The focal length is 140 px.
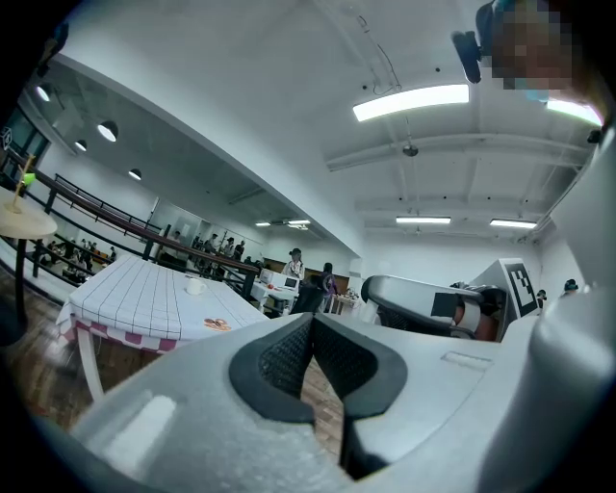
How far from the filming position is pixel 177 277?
89.0 centimetres

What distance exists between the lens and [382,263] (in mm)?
3755

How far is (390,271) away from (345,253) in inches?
55.26

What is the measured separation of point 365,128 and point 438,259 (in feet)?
11.411

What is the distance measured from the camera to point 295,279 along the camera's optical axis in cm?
245.0

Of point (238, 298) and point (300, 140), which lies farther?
point (300, 140)

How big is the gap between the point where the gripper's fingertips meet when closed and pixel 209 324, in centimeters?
71.7

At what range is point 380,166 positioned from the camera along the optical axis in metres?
2.101

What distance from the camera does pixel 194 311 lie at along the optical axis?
599 millimetres

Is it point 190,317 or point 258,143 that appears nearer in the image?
point 190,317

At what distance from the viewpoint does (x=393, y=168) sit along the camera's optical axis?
2.058 meters

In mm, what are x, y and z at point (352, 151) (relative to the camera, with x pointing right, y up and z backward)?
(689, 1482, -2032)

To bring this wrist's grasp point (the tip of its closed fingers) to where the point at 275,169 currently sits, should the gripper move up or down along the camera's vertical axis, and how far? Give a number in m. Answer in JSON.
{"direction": "up", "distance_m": 0.924}

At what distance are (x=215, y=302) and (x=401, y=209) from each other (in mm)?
3475

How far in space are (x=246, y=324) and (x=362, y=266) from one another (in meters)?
3.802

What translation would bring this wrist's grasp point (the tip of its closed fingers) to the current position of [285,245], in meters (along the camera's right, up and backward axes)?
(-0.849, 0.038, -4.928)

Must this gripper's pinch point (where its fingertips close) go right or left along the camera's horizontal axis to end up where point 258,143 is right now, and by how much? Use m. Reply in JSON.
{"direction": "left", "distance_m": 0.549}

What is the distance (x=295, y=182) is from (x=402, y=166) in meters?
1.711

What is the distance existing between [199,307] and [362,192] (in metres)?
3.196

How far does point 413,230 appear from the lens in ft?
10.801

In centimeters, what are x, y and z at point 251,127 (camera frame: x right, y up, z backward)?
(-59.7, 121.5, -120.7)

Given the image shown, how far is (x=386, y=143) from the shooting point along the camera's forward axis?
1.687m

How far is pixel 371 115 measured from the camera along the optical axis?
1.087 m

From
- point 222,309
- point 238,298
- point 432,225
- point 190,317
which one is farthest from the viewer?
point 432,225

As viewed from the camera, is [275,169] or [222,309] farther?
[275,169]

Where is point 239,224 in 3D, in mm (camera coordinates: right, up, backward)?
(-2473, 699, -4805)

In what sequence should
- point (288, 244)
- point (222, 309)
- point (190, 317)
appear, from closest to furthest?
point (190, 317), point (222, 309), point (288, 244)
